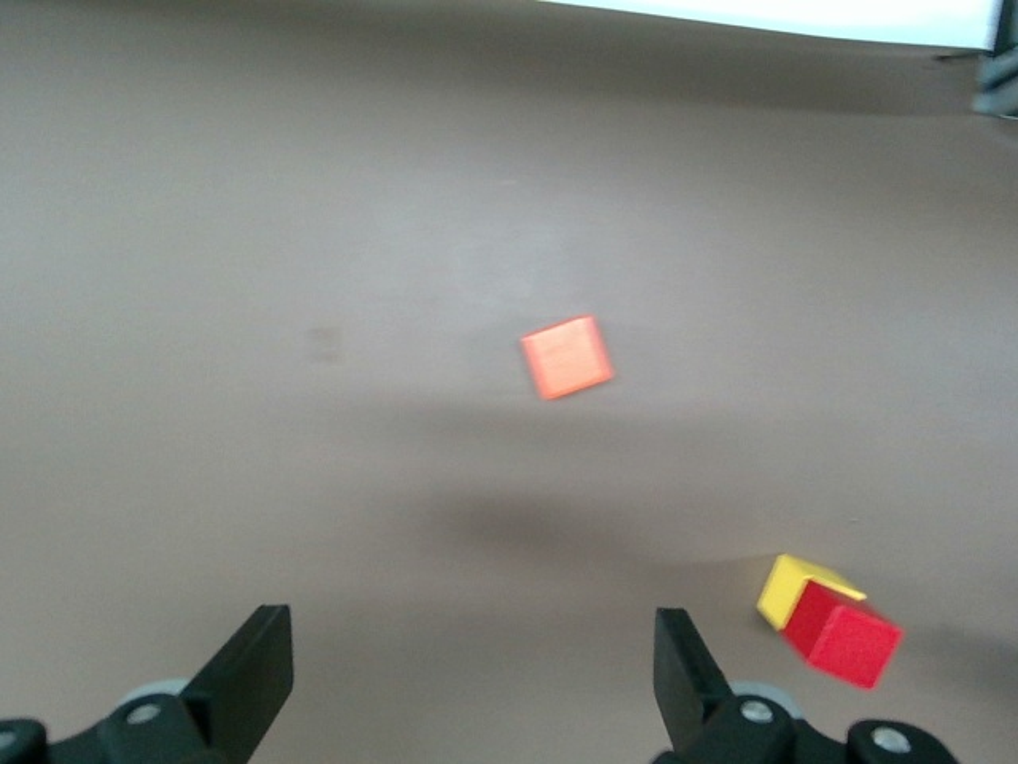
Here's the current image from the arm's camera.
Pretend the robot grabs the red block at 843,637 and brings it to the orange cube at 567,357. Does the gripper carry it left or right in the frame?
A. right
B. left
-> B
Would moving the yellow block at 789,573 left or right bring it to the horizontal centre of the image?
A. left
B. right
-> A
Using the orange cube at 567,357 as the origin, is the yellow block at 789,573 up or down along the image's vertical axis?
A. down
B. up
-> A
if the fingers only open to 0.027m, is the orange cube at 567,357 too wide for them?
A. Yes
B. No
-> A
